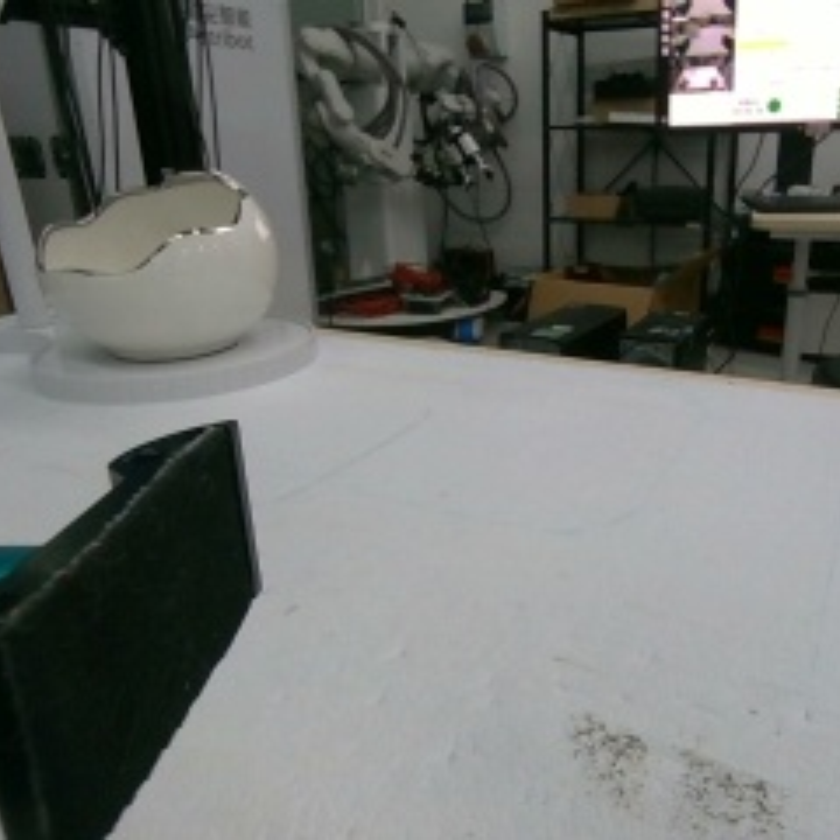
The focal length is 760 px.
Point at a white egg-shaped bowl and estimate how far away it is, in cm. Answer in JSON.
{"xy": [159, 271], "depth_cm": 40.7}
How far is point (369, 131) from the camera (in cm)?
296.2
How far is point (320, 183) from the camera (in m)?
2.942
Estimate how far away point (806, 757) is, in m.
0.170
